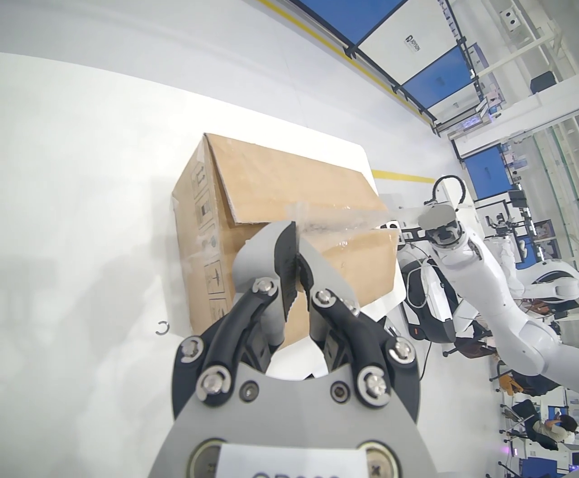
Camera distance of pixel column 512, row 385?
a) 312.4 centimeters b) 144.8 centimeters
a
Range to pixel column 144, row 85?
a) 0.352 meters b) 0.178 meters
a
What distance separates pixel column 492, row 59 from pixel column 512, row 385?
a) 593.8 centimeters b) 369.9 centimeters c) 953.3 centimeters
a
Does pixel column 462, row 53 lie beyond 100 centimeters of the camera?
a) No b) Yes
b
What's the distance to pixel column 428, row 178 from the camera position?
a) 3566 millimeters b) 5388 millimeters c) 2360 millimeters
a
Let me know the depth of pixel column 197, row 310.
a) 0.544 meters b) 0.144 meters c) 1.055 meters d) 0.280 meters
d
